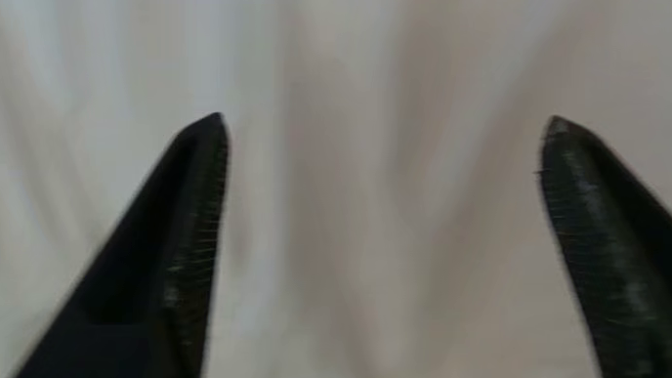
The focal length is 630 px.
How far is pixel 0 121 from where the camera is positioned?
11.87 inches

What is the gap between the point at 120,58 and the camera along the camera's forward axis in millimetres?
289

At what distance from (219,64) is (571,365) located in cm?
18.9

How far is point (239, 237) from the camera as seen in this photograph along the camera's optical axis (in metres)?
0.284

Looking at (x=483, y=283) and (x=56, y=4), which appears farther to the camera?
(x=56, y=4)

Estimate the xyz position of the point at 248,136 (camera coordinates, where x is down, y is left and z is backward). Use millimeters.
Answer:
(-23, 39, -278)

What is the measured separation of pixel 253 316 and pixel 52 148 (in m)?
0.124

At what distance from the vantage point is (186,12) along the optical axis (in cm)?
28.3

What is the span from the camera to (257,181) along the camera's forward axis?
0.279m

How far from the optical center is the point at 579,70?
208 mm

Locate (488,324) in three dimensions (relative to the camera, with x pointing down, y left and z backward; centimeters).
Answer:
(4.9, -5.5, -22.9)

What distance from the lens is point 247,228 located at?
28.3 cm

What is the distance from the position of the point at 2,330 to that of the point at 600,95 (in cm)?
29.8

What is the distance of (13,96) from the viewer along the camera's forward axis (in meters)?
0.300

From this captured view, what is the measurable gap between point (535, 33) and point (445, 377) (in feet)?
0.415

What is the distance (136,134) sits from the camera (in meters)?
0.289

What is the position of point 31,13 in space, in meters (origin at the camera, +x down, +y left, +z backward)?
(-0.084, 0.145, -0.297)

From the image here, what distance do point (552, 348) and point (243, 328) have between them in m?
0.134

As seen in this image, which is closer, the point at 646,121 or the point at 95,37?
the point at 646,121

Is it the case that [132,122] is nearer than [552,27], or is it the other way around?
[552,27]
